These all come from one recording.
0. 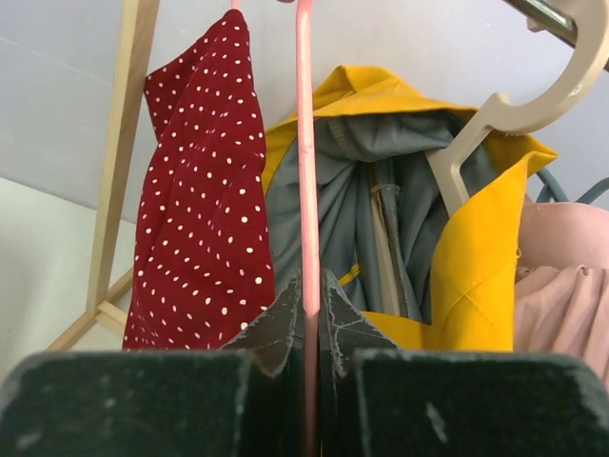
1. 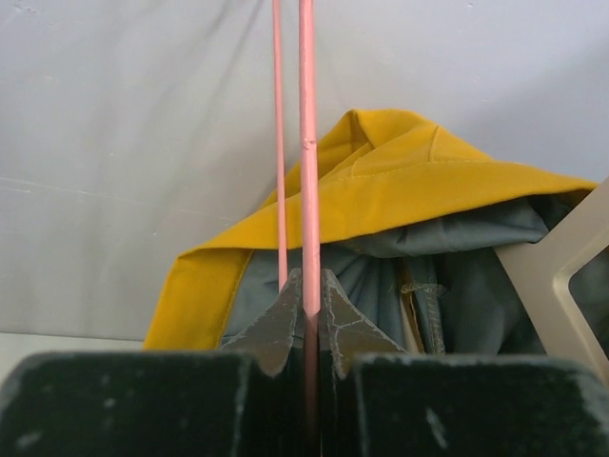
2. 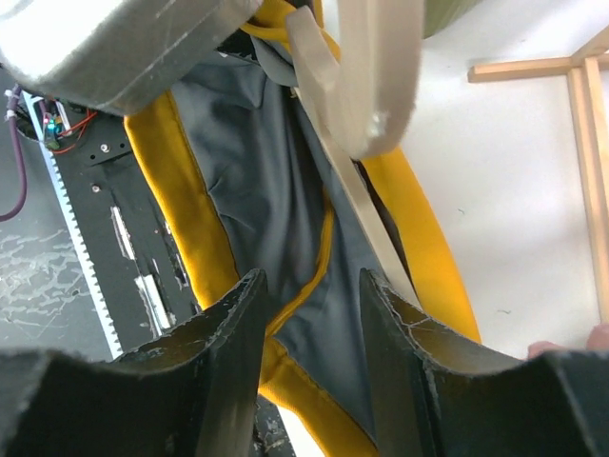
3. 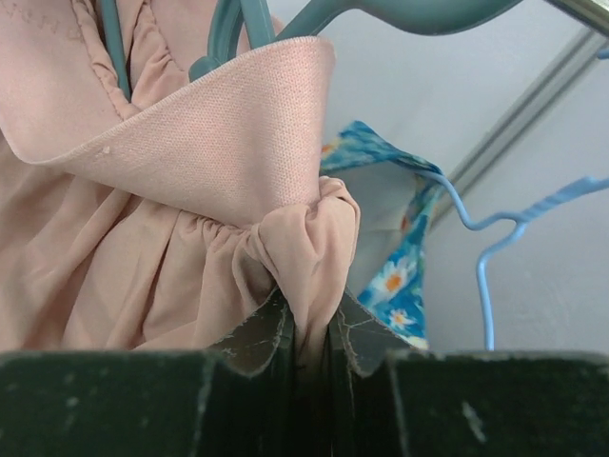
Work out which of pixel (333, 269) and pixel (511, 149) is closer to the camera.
Pixel (333, 269)

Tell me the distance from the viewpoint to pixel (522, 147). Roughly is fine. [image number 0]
26 centimeters

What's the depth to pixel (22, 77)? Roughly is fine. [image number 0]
53 centimeters

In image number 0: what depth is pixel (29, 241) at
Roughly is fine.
60 centimeters

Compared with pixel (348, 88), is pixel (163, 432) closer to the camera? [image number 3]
Yes

